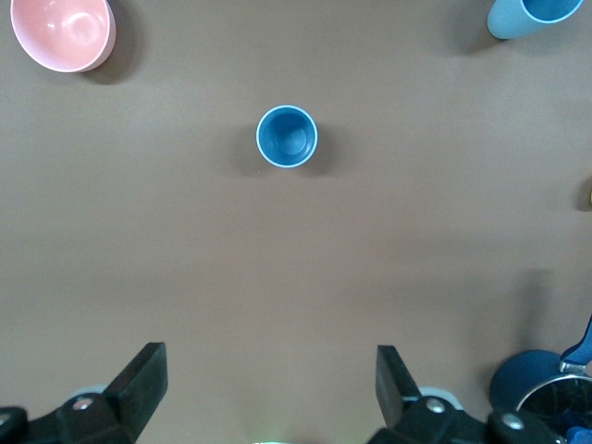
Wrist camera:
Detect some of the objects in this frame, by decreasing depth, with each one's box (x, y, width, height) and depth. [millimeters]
blue cup: [256, 105, 62, 63]; 559 mm
pink bowl: [11, 0, 105, 72]; 525 mm

